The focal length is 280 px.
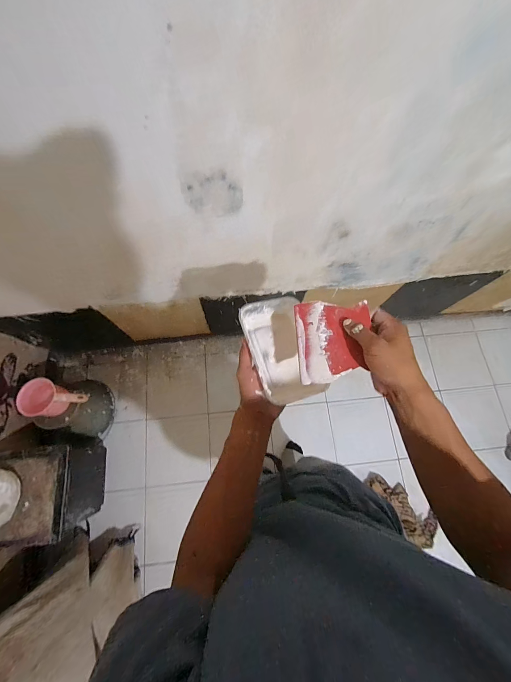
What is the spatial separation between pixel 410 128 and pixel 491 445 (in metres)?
1.539

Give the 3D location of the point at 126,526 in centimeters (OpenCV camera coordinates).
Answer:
(-54.2, 77.8, 117.2)

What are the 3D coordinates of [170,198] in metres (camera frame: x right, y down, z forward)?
(-0.175, -0.296, 0.579)

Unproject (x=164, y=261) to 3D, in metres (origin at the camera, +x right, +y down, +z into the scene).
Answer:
(-0.261, -0.228, 0.802)

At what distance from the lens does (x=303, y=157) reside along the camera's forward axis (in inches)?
19.94

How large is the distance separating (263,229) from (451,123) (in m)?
0.406

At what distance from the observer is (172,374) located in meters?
1.427

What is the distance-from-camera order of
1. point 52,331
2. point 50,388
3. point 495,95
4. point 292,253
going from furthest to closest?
point 52,331 > point 50,388 > point 292,253 > point 495,95

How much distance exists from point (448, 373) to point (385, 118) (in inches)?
56.13

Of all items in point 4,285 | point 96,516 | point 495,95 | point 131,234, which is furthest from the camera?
point 96,516

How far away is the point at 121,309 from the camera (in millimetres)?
1034

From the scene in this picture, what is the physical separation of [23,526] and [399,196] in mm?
1422

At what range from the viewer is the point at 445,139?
0.517m

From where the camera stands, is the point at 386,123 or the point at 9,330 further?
the point at 9,330

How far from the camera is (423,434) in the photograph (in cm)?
35.2

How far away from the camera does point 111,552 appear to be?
107.4 cm

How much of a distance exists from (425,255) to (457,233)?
109 mm

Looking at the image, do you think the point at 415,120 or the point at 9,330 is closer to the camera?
the point at 415,120

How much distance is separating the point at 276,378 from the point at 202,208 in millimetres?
410

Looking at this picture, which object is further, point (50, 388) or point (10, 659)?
point (50, 388)

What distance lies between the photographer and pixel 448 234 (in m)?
0.819

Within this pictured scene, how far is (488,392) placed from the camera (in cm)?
145.2

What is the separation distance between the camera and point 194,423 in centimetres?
138.4
